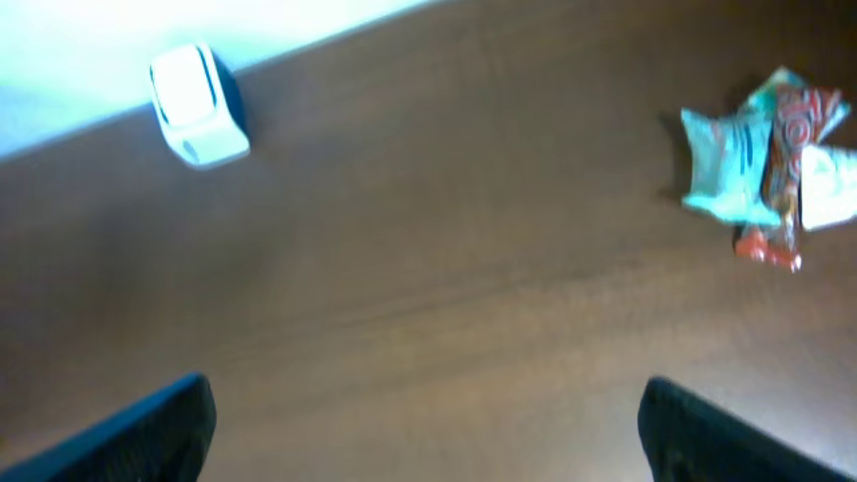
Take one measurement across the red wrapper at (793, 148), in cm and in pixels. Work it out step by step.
Actual span ≈ 17.1 cm
Endpoints: (766, 261), (808, 88)
Span in pixels = √((808 − 766)² + (261 − 88)²) = 178 px
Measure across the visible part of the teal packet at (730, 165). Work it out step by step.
Actual span ≈ 10.4 cm
Endpoints: (730, 119), (732, 223)
Span in pixels = √((732 − 730)² + (223 − 119)²) = 104 px
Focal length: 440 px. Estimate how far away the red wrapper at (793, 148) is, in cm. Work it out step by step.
Distance from the camera = focal length × actual span ÷ span in pixels = 440 × 17.1 ÷ 178 = 42.3 cm
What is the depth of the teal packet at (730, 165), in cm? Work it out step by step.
Distance from the camera = focal length × actual span ÷ span in pixels = 440 × 10.4 ÷ 104 = 44.0 cm
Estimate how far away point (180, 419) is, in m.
0.08
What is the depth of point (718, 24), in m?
0.51
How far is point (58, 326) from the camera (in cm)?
54.6
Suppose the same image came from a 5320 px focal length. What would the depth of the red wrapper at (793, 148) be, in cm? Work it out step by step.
Distance from the camera = focal length × actual span ÷ span in pixels = 5320 × 17.1 ÷ 178 = 511.1 cm
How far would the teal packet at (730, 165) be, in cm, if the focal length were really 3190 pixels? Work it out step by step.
Distance from the camera = focal length × actual span ÷ span in pixels = 3190 × 10.4 ÷ 104 = 319.0 cm
